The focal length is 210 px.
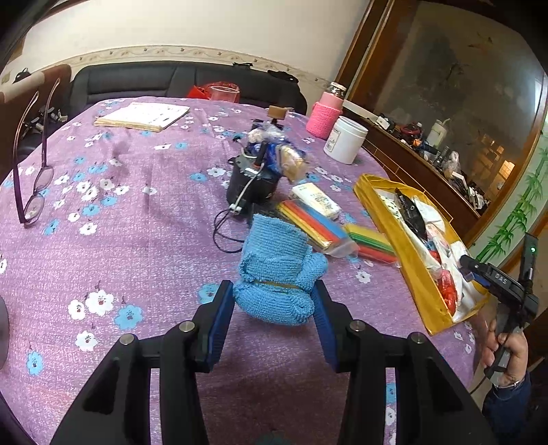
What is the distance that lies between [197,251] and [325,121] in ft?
1.798

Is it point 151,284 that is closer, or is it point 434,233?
point 151,284

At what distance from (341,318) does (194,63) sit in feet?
5.424

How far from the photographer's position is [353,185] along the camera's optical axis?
41.7cm

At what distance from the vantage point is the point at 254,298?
4.17 inches

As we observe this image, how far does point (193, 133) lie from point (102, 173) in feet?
0.672

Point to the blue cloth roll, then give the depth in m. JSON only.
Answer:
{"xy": [277, 274], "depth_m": 0.106}

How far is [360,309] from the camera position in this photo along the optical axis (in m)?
0.197

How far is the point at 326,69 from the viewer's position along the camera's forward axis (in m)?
1.481

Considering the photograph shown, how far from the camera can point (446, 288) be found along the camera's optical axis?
0.214 metres

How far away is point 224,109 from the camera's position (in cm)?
53.8

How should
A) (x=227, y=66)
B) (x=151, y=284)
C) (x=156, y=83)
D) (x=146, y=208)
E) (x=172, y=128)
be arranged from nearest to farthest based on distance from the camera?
(x=151, y=284), (x=146, y=208), (x=172, y=128), (x=156, y=83), (x=227, y=66)

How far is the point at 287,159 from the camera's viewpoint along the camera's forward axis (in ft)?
0.639

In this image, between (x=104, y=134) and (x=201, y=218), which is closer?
(x=201, y=218)

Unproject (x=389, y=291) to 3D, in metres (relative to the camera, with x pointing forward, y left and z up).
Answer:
(0.228, -0.146, -0.077)

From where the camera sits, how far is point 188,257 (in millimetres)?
178

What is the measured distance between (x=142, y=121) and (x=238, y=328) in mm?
452

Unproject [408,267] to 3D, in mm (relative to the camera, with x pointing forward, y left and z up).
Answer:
(249, -190, -52)
